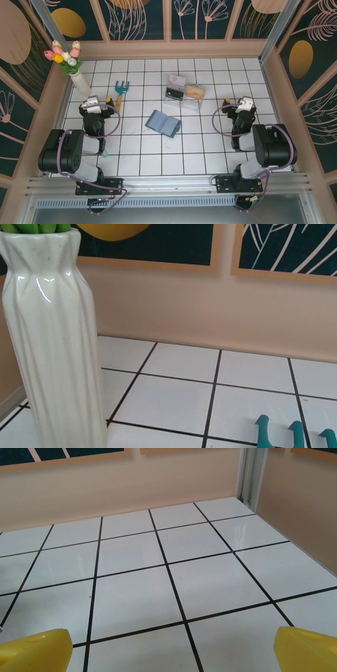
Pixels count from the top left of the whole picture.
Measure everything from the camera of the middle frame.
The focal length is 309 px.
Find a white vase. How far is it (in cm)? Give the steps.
Pixel: (52, 341)
Edges: (14, 352), (96, 337)
Apparent size = √((96 − 14)² + (352 − 337)²) = 83 px
Actual size ≈ 5.6 cm
Depth = focal length × actual size ÷ apparent size = 309 × 5.6 ÷ 83 = 20.8 cm
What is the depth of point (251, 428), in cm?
31.5
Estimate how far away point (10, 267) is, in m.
0.182
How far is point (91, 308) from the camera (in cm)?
21.4
